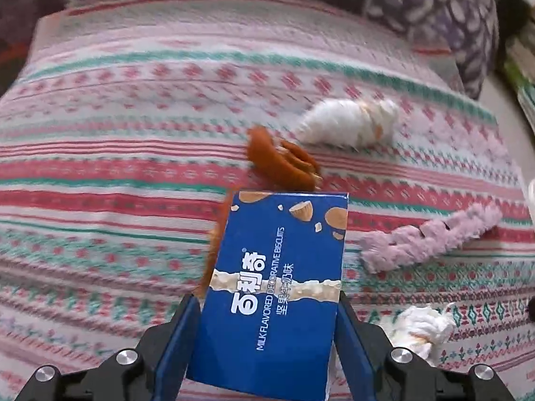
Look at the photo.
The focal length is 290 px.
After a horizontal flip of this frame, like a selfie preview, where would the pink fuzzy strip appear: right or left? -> Left
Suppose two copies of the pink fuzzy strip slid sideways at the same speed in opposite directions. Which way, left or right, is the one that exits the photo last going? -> Left
